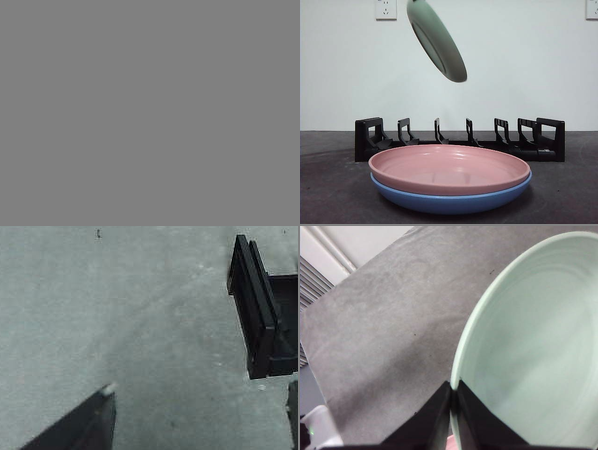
Question: The dark grey table at [31, 251] closer than 1 metre to the lens? (yes/no)
Answer: yes

Question: the camera and the surface at [102, 350] more than 0.26 metres apart? (yes/no)
Answer: yes

Question: the surface at [146, 433] further from lens than the surface at [294, 299]
(yes/no)
Answer: no

Question: Relative to the surface at [295, 395], how far back does the surface at [247, 371] sit? I need it in m.
Answer: Depth difference is 0.308 metres.

Question: Can you tell me which is farther away, the surface at [67, 270] or the surface at [160, 382]?
Answer: That's the surface at [67, 270].

Question: Between the dark grey table at [31, 251] and the surface at [67, 270], how far is it? I need it in m.
Answer: Around 0.052 metres, point to point.

